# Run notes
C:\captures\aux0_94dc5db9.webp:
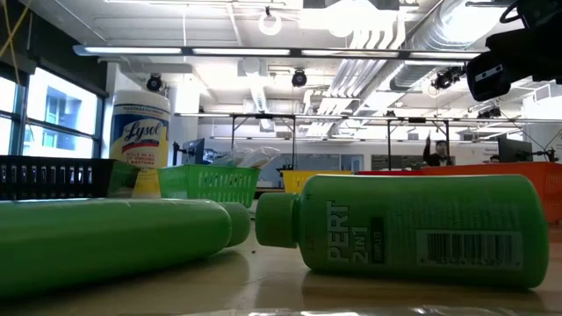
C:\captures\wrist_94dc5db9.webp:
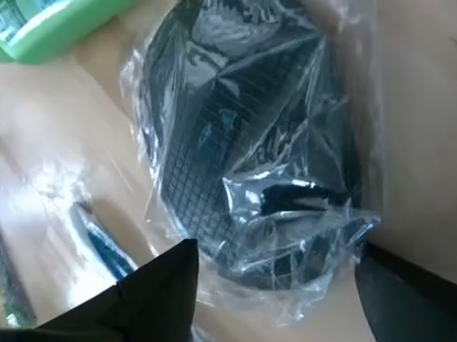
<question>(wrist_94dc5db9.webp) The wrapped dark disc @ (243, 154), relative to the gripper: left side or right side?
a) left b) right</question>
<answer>a</answer>
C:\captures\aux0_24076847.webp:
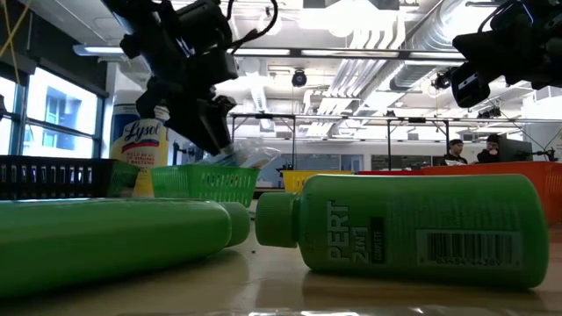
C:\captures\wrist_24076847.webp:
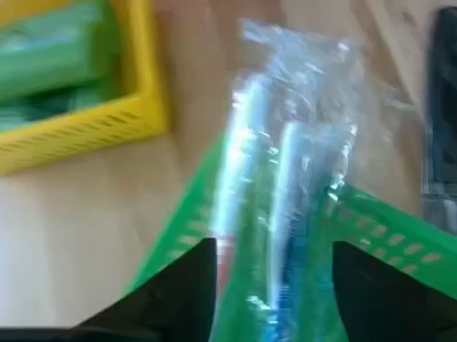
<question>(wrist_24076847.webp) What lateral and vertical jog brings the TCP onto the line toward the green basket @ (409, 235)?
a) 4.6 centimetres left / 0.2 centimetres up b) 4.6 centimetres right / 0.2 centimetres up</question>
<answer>b</answer>
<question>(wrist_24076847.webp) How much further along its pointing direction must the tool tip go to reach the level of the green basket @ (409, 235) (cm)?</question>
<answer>1.5 centimetres</answer>
